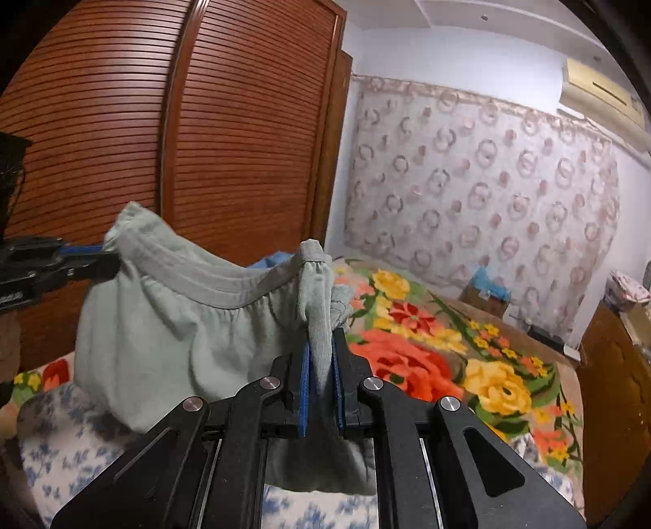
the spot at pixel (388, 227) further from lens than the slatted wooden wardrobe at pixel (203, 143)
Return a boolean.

True

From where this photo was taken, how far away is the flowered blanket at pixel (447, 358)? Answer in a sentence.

The flowered blanket at pixel (447, 358) lies at roughly 774 mm from the camera.

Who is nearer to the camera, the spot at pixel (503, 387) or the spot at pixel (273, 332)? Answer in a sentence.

Between the spot at pixel (503, 387) and the spot at pixel (273, 332), the one closer to the camera is the spot at pixel (273, 332).

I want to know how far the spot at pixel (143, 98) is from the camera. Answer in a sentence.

Along the camera's viewing axis, the spot at pixel (143, 98) is 457 mm out.

